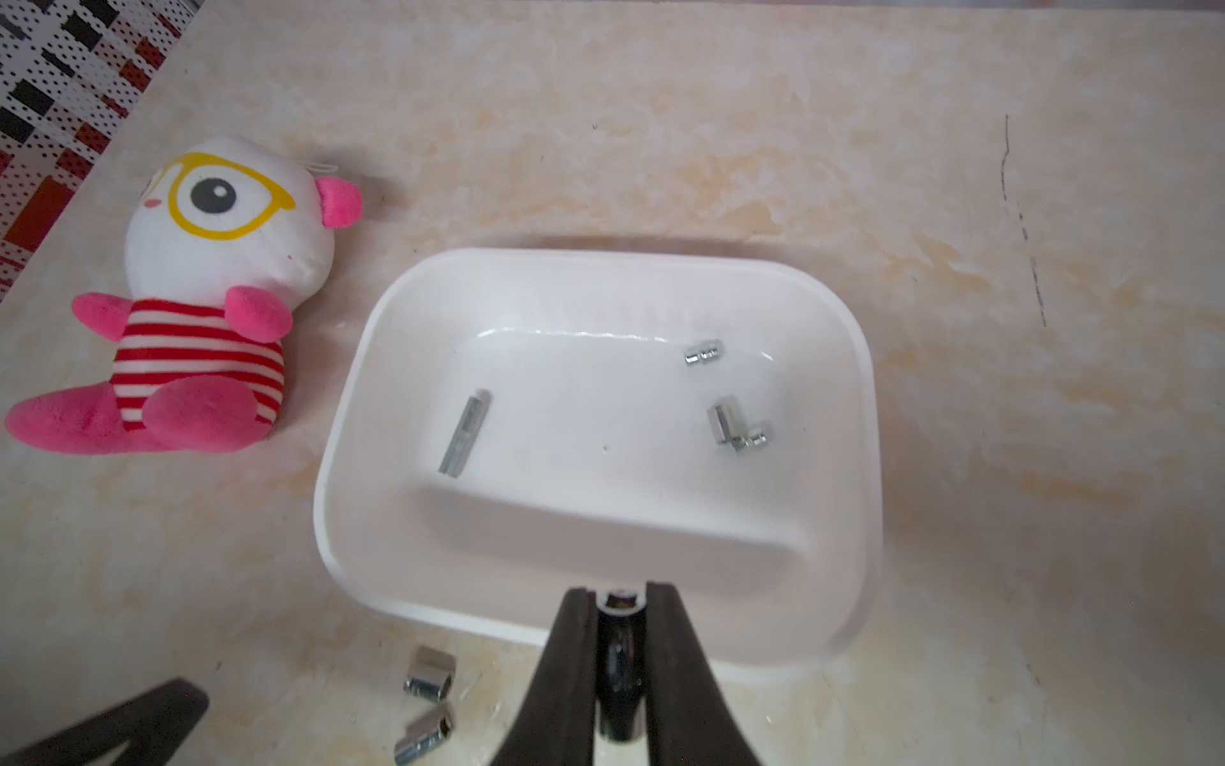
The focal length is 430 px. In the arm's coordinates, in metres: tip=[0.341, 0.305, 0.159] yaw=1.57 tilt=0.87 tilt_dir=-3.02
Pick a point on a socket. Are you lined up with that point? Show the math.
Socket: at (617, 670)
Where the gripper would land if it went straight down: (619, 621)
Gap right in the image ≈ 0.002 m
Gap up in the image ≈ -0.006 m
Image right, in the arm's axes = (cos(yaw), sin(yaw)) = (cos(1.57), sin(1.57)) = (0.001, 1.000)
Image up, in the arm's axes = (-sin(yaw), cos(yaw)) = (-1.000, 0.001)
Move = gap right × image right + gap up × image up = 0.002 × (0.001, 1.000) + (-0.006) × (-1.000, 0.001) = (0.006, 0.002) m
New position = tip + move = (0.341, 0.305) + (0.006, 0.002) = (0.347, 0.307) m
Distance to move = √(0.006² + 0.002²) = 0.006 m
Lined up (within 0.02 m)? 0.006 < 0.02, so yes
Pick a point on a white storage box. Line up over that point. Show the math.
White storage box: at (597, 262)
Where the gripper would land if it went straight down: (619, 621)
Gap right in the image ≈ -0.023 m
Gap up in the image ≈ 0.147 m
Image right, in the arm's axes = (cos(yaw), sin(yaw)) = (cos(1.57), sin(1.57)) = (0.001, 1.000)
Image up, in the arm's axes = (-sin(yaw), cos(yaw)) = (-1.000, 0.001)
Move = gap right × image right + gap up × image up = -0.023 × (0.001, 1.000) + 0.147 × (-1.000, 0.001) = (-0.147, -0.023) m
New position = tip + move = (0.341, 0.305) + (-0.147, -0.023) = (0.194, 0.282) m
Distance to move = √((-0.147)² + (-0.023)²) = 0.149 m
Lined up before moving (within 0.02 m)? 0.149 ≥ 0.02, so no
